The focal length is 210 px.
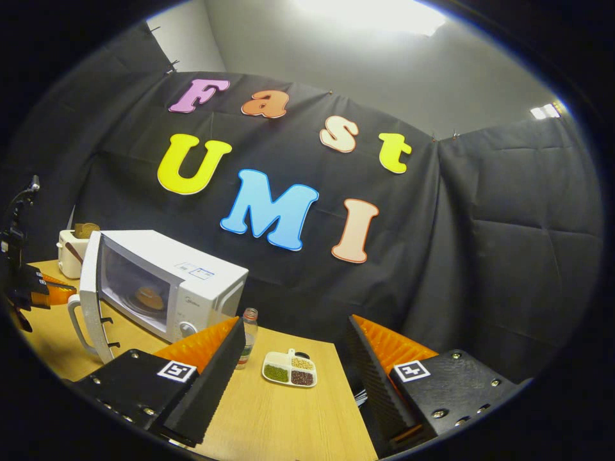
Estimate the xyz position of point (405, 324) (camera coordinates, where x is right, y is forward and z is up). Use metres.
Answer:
(0.429, 0.728, -0.456)

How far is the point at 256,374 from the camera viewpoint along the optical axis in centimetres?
42.3

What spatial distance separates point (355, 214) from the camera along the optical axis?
0.903 meters

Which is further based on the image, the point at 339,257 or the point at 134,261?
the point at 339,257

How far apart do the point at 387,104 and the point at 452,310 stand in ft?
4.247

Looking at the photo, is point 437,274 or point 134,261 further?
point 437,274

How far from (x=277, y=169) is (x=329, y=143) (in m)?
0.296

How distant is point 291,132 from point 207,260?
29.48 inches

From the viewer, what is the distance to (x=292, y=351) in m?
0.595

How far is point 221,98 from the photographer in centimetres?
81.4

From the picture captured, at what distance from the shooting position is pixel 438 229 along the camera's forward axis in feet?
2.580

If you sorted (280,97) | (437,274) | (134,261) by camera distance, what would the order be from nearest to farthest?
1. (134,261)
2. (437,274)
3. (280,97)

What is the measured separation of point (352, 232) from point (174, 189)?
84.3 cm

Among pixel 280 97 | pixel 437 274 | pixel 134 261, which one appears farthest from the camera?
pixel 280 97

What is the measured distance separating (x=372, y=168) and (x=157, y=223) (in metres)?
1.070

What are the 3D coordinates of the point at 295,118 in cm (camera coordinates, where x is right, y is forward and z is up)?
(-5.4, 88.8, 64.1)

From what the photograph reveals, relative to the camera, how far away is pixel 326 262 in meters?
0.880

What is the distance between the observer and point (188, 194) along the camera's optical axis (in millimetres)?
803

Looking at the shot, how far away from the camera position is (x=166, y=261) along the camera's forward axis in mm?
430

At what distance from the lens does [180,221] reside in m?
0.802

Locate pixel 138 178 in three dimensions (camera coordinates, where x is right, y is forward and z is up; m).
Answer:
(-0.842, 0.739, 0.304)

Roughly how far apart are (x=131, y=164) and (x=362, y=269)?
4.329 feet

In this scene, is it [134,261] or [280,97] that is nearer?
[134,261]
